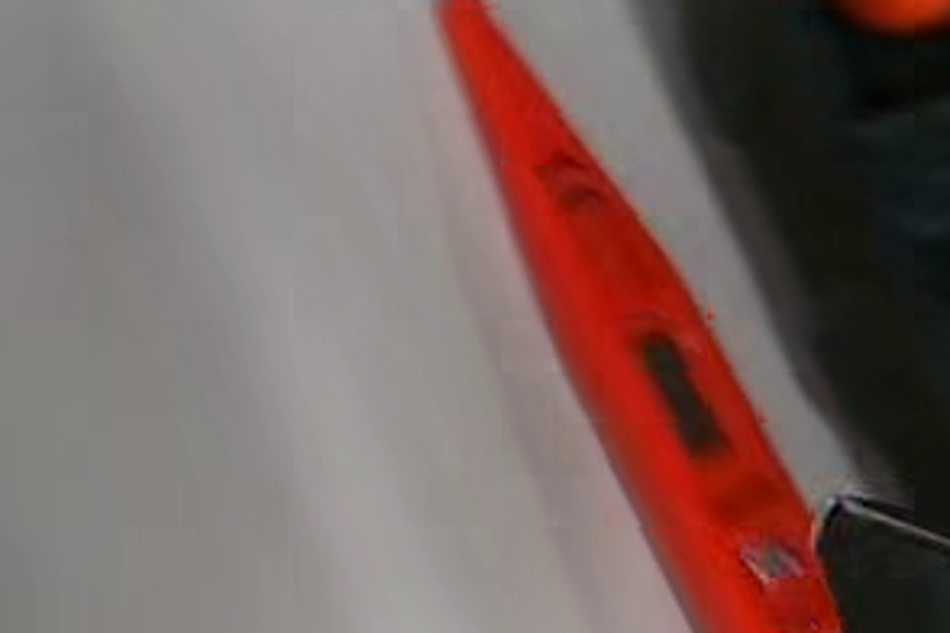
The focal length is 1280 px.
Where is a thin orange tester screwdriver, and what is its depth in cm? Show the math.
Position in the image: (693, 456)
Edges: (554, 333), (676, 273)
Size in pixels = sqrt((676 - 554)^2 + (333 - 273)^2) = 136 px
Actual size: about 1.7 cm
Depth = focal length * actual size / size in pixels = 1280 * 1.7 / 136 = 16.0 cm
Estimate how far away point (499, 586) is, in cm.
15.6
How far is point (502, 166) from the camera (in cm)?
16.4
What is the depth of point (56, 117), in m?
0.157
